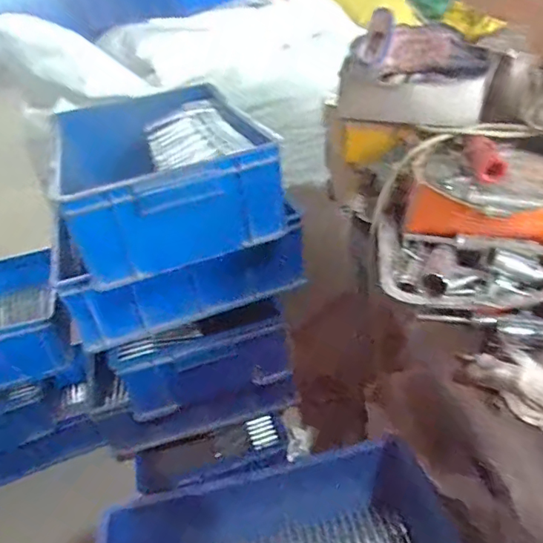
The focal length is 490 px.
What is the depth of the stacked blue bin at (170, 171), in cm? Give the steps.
Endpoints: (56, 200), (279, 155)
Real span ~ 36.1 cm
Span in the image = sqrt((279 - 56)**2 + (200 - 155)**2) = 227 px
Depth = focal length * real span / span in the image = 490 * 36.1 / 227 = 77.9 cm
